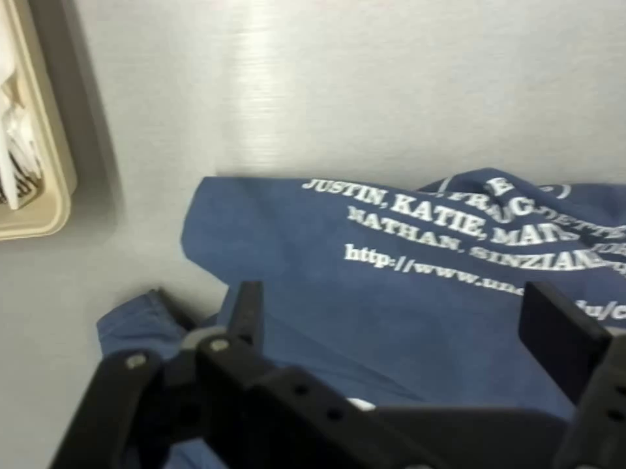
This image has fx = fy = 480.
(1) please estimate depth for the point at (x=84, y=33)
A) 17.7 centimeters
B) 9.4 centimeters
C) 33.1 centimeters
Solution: C
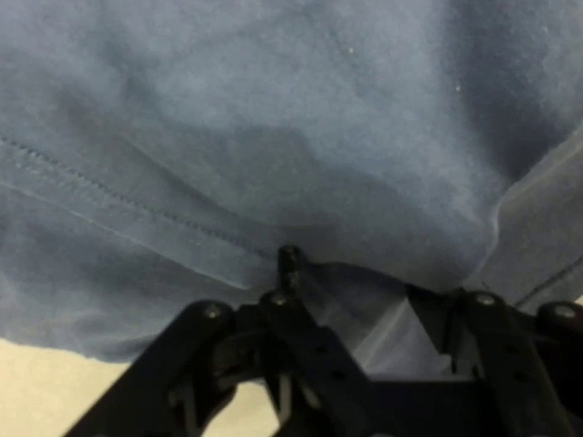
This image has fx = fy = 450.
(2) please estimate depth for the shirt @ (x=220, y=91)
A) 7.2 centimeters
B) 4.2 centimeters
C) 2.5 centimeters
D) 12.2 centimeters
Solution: D
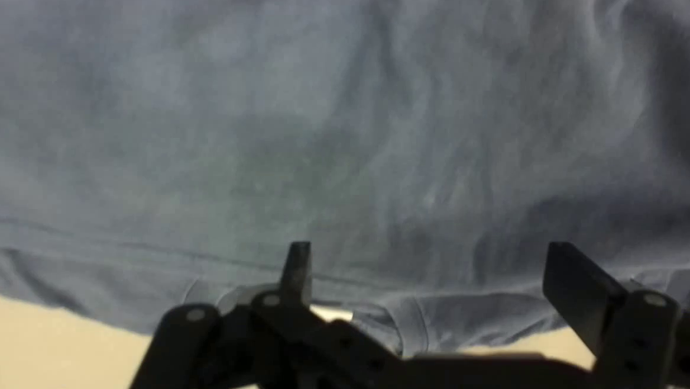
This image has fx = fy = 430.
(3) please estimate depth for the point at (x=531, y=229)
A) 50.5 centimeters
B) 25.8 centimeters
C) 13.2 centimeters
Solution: B
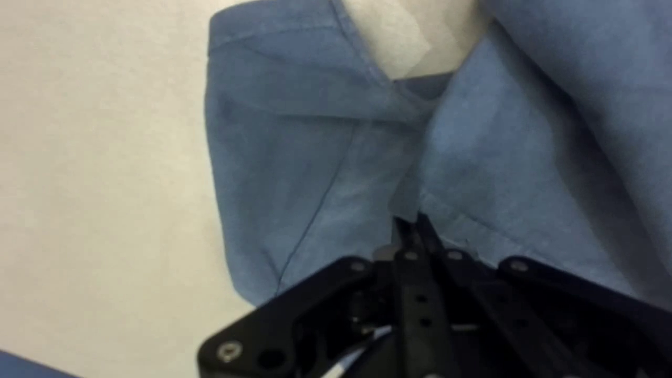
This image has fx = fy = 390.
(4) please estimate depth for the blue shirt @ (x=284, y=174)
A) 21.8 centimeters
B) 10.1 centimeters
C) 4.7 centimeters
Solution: A
